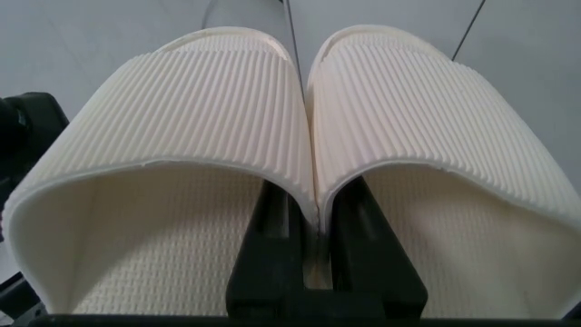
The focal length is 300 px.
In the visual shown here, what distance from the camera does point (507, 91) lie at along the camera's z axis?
282mm

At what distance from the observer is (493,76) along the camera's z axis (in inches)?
11.16

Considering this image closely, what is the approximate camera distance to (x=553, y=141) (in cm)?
27.6

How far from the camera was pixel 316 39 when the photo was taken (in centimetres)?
49.9
